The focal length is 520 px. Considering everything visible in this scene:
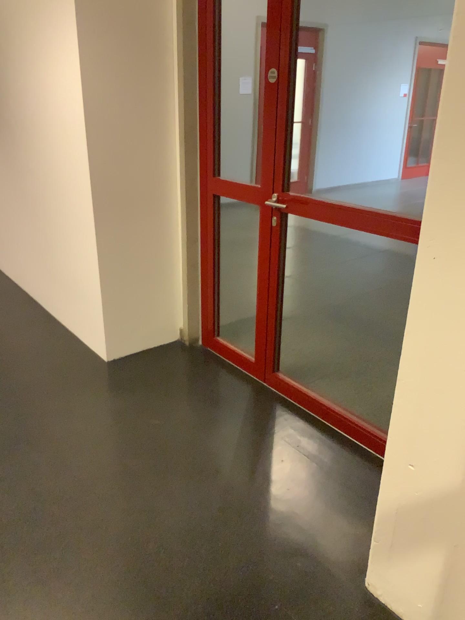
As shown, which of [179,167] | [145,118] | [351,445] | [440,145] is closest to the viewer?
[440,145]

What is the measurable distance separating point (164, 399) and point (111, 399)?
285 millimetres

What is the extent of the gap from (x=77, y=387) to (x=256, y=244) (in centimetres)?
127

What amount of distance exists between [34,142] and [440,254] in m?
2.81

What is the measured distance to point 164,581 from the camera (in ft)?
5.71

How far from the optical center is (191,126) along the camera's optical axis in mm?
2885

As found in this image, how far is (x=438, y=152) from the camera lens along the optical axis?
122 cm

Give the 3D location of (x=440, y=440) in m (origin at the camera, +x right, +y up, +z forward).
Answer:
(0.55, -0.36, 1.37)

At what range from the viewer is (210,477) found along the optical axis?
7.27 ft

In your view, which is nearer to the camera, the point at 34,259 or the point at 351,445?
the point at 351,445

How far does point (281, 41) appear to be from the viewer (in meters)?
2.31

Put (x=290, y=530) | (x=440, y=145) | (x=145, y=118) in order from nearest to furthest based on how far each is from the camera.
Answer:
1. (x=440, y=145)
2. (x=290, y=530)
3. (x=145, y=118)

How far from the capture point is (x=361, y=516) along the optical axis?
202cm

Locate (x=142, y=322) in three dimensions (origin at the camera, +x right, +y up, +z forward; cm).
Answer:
(-56, -12, 326)

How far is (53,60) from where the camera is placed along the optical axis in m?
2.85

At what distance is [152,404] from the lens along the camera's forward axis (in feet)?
9.00

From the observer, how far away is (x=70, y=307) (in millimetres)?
3586

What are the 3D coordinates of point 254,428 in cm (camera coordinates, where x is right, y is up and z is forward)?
(11, -62, 255)

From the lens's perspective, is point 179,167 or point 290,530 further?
point 179,167

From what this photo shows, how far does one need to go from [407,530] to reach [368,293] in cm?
290

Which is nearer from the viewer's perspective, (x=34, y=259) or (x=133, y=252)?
(x=133, y=252)

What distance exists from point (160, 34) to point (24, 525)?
2433 mm

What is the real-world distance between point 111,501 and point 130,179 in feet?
5.60
